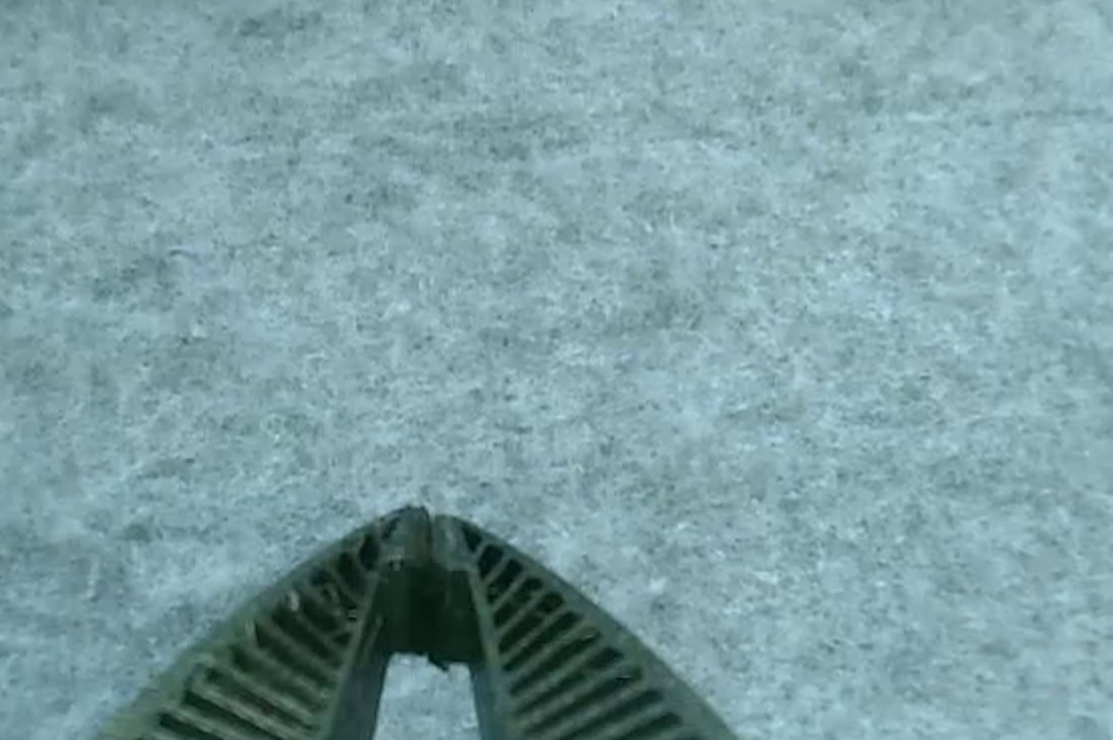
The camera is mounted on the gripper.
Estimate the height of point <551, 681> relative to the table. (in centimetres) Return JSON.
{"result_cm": 5.9}
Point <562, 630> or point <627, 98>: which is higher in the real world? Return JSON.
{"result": "point <562, 630>"}
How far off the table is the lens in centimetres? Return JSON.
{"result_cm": 15.7}
